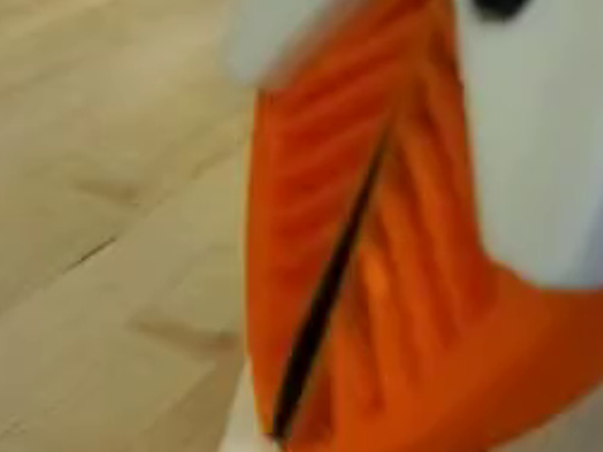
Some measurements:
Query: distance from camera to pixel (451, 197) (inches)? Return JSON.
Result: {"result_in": 4.7}
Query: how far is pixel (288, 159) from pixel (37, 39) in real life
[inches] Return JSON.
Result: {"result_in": 19.1}
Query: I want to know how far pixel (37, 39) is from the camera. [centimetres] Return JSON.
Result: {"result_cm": 60.0}
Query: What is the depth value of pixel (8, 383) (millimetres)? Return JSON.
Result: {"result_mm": 371}
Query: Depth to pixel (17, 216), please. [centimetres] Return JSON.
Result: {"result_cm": 45.4}
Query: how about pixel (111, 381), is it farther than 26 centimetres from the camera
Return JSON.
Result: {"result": true}
